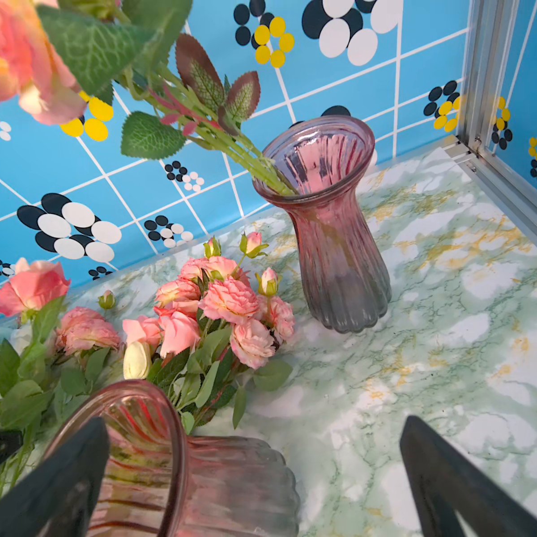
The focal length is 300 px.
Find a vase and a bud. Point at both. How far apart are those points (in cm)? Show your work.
Vase: at (320, 153), depth ≈ 26.6 cm
Bud: at (105, 300), depth ≈ 54.4 cm
Offset across the image ≈ 35.6 cm
Depth offset = 54.4 − 26.6 = 27.8 cm
Straight-line distance = √(offset across the image² + depth offset²) = √(35.6² + 27.8²) = 45.2 cm
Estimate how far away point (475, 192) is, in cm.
42.0
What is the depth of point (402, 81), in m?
0.469
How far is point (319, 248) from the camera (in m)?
0.275
